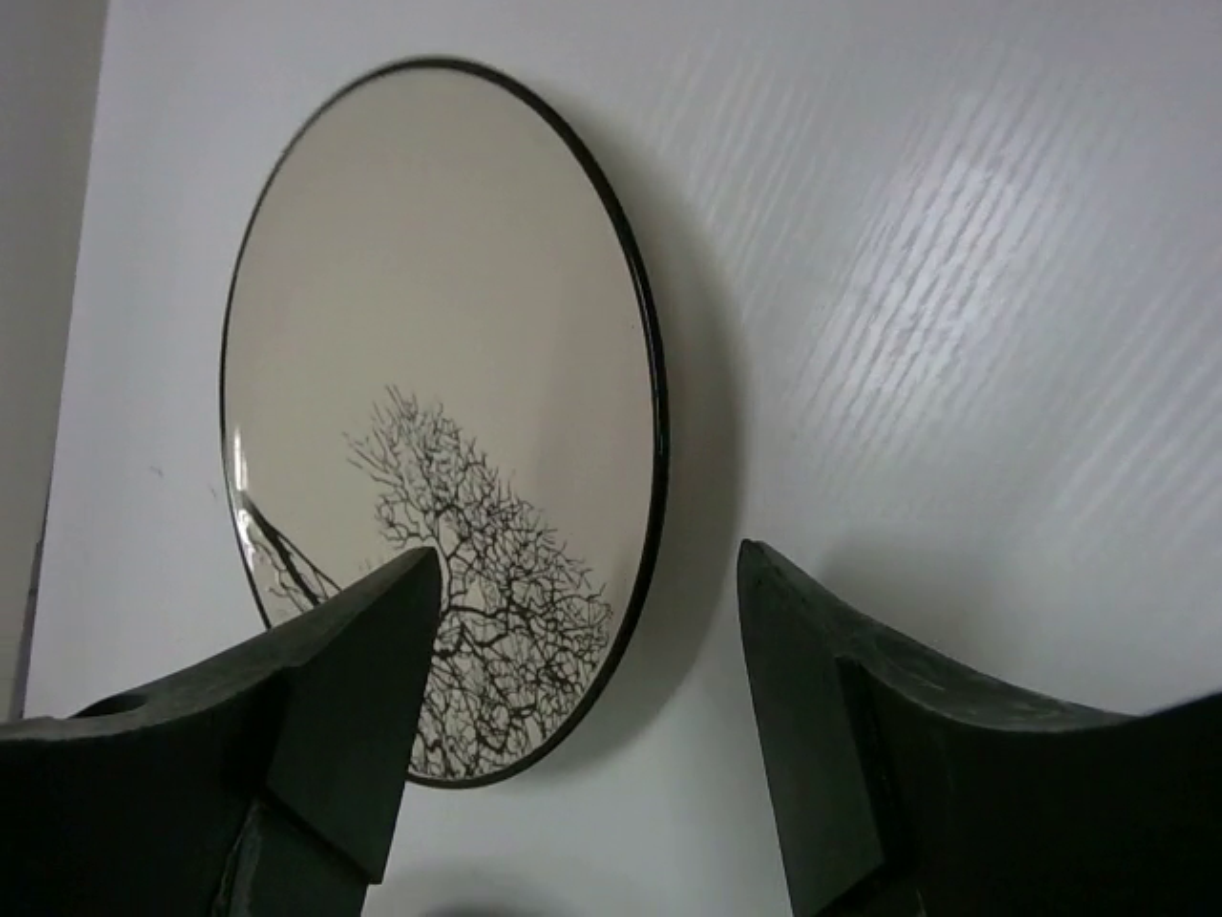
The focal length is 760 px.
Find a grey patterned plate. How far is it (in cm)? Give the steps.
Pixel: (443, 381)
Edges: (443, 60), (443, 784)
Span in the image = 784 - 60 = 724 px
Actual span ≈ 20.9 cm
Distance from the camera = focal length · actual span / span in the image = 760 · 20.9 / 724 = 21.9 cm
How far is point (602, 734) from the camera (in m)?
0.204
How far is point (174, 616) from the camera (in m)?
0.376
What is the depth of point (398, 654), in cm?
11.9
